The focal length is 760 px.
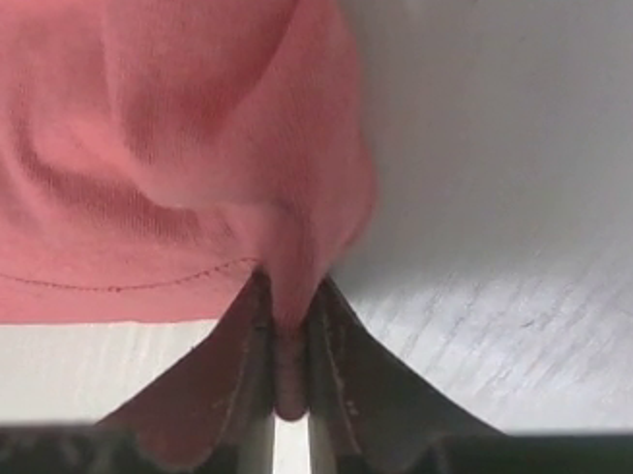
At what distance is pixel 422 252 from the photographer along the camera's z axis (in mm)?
138

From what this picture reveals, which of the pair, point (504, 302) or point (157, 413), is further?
point (504, 302)

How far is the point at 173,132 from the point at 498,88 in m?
0.05

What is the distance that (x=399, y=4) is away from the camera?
11.3 centimetres

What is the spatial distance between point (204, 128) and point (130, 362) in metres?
0.09

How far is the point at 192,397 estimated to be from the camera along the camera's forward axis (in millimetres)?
86

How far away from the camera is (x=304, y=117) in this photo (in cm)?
12.2

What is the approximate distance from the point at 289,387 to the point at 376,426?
0.05 m

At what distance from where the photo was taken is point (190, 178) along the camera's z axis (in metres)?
0.13

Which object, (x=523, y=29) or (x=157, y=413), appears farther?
(x=523, y=29)

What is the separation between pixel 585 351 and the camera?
138mm

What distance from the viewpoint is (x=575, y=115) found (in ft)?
0.37

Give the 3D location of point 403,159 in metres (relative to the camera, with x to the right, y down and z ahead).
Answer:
(0.015, -0.013, 0.127)

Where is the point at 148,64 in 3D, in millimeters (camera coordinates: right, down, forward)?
(-28, -29, 124)

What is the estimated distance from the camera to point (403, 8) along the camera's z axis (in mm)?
113

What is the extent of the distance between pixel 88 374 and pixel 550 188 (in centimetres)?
13.9

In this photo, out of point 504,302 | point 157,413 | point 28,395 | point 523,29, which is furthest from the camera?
point 28,395

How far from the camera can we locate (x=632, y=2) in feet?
0.33

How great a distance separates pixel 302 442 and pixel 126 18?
113 millimetres

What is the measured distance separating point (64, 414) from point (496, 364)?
0.14m

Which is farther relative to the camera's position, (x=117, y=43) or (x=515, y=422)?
(x=515, y=422)

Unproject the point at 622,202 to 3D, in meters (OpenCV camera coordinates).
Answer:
(0.048, -0.006, 0.118)

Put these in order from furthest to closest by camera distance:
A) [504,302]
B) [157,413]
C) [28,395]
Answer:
[28,395], [504,302], [157,413]
